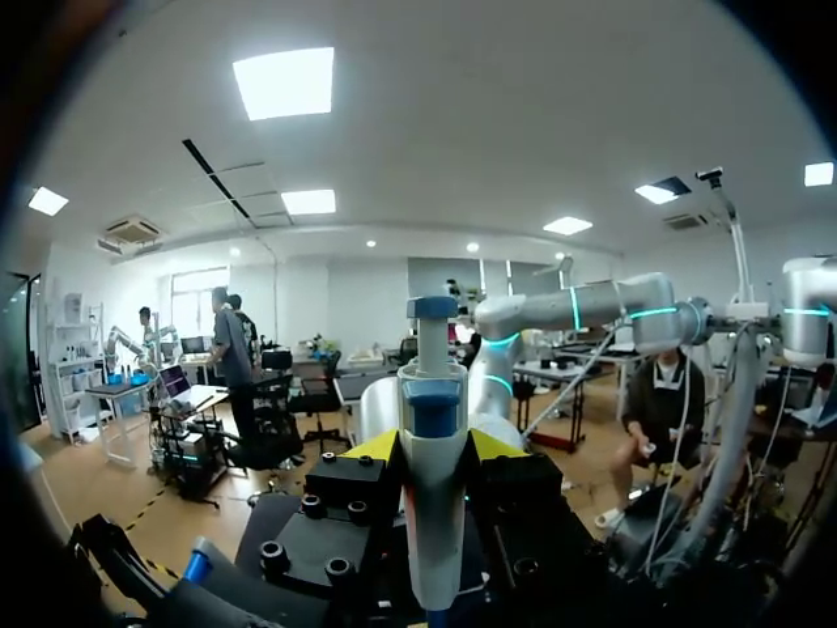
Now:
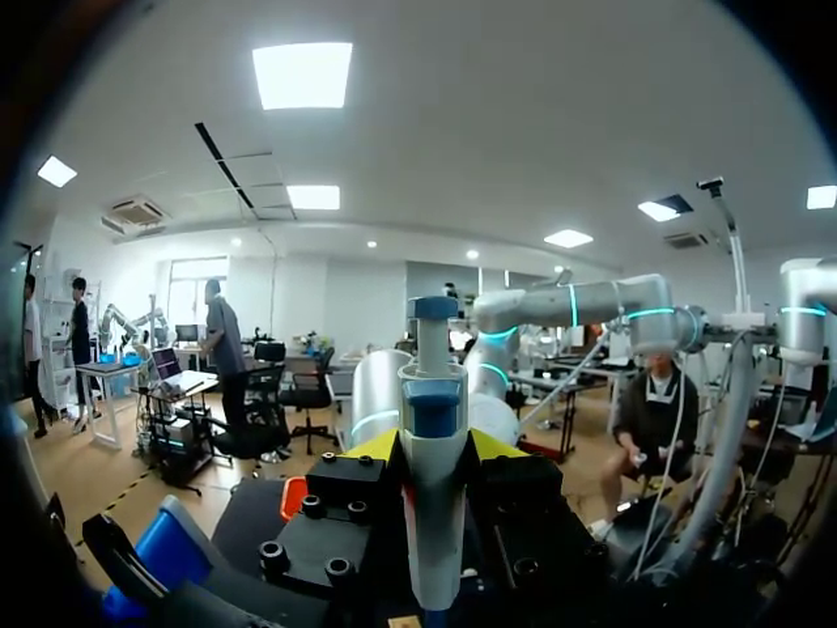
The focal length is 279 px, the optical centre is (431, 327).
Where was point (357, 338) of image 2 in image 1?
[363, 338]
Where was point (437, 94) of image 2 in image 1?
[425, 92]
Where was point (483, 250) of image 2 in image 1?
[483, 242]
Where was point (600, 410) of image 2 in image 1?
[609, 396]
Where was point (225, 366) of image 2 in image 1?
[233, 378]
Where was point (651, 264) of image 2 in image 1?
[652, 247]
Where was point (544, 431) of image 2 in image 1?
[554, 420]
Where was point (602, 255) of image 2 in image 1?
[602, 241]
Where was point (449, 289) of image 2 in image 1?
[450, 286]
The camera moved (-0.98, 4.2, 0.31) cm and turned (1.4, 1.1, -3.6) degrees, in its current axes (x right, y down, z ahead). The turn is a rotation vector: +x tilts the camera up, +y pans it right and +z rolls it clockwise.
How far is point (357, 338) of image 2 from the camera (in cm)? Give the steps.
Same point in image 1: (363, 338)
Lens distortion: small
Corrected for the turn = (363, 338) rotated by (-1.4, -1.1, 3.6) degrees = (356, 340)
Disparity in y = 340 − 338 = 2 px, too small to triangulate
Depth by eye ≈ 509.7 cm
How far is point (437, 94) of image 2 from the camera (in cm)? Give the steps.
Same point in image 1: (425, 92)
Lens distortion: too large to triangulate
Depth by eye ≈ 132.5 cm
